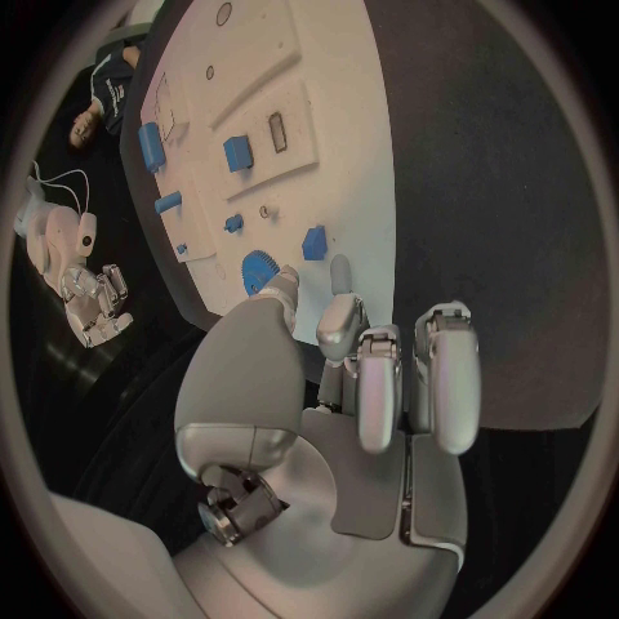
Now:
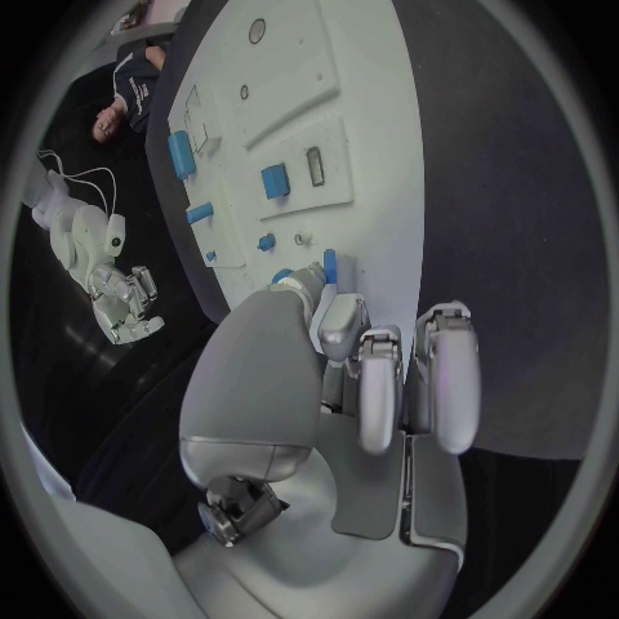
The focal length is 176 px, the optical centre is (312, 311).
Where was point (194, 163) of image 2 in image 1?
[164, 153]
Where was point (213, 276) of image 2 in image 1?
[186, 272]
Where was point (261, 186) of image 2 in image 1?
[224, 161]
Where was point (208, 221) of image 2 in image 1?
[177, 211]
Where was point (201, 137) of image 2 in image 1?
[169, 123]
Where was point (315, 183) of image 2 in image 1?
[278, 150]
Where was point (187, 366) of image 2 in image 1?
[168, 373]
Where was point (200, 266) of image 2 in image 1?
[173, 261]
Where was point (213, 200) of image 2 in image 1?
[182, 188]
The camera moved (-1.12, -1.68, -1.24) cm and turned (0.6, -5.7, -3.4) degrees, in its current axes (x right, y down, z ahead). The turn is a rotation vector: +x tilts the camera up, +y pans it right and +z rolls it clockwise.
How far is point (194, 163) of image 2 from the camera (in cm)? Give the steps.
In image 1: (164, 153)
Lens distortion: too large to triangulate
Estimated depth ≈ 20.4 cm
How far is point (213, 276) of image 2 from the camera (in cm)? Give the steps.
In image 1: (186, 272)
Lens distortion: too large to triangulate
Estimated depth ≈ 37.6 cm
